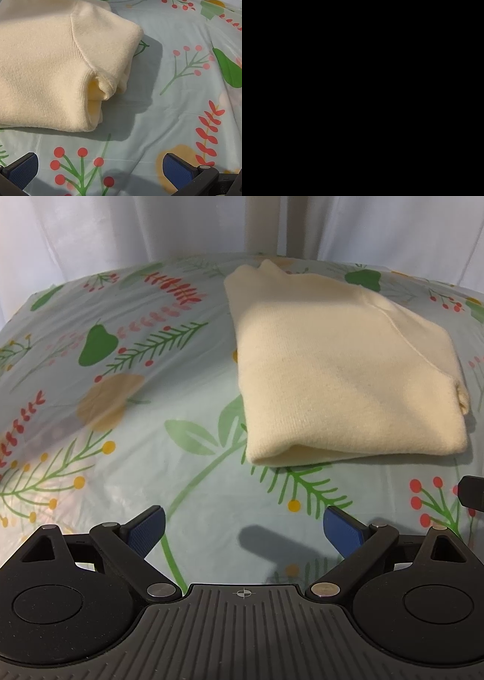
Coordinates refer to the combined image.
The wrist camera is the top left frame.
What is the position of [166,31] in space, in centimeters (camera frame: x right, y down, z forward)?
(7.8, -11.4, 32.6)

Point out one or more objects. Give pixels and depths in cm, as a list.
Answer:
- tablecloth (219, 87): 27.7 cm

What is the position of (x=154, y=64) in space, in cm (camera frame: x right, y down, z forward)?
(5.0, -4.8, 28.7)

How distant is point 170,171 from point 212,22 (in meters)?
0.346

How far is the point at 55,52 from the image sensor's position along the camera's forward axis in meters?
0.224

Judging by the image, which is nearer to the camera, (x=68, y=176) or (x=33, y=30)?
(x=68, y=176)

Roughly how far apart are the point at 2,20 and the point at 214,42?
365mm

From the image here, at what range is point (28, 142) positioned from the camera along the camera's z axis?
21.1 centimetres

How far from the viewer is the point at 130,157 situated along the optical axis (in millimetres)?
214

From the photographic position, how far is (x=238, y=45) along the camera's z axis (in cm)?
33.7

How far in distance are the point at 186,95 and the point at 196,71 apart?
5.2cm

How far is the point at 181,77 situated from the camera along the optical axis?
0.920 ft

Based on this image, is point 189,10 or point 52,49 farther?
point 189,10

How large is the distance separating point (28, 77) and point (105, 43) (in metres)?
0.102

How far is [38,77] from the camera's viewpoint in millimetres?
212

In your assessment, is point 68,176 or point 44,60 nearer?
point 68,176

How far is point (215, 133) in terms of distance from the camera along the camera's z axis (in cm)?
24.1

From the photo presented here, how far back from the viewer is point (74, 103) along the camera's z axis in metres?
0.194
